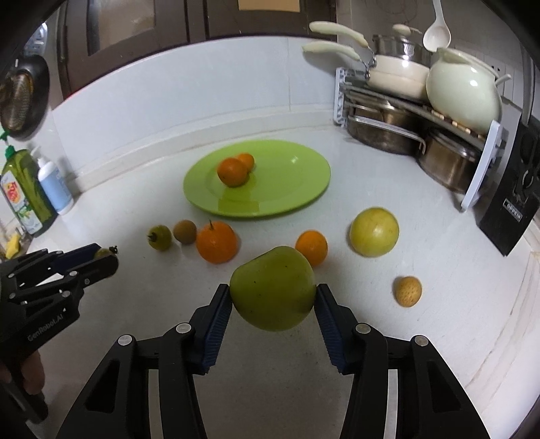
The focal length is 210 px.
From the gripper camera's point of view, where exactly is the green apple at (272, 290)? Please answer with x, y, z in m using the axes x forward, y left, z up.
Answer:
(0.097, 0.000, -0.028)
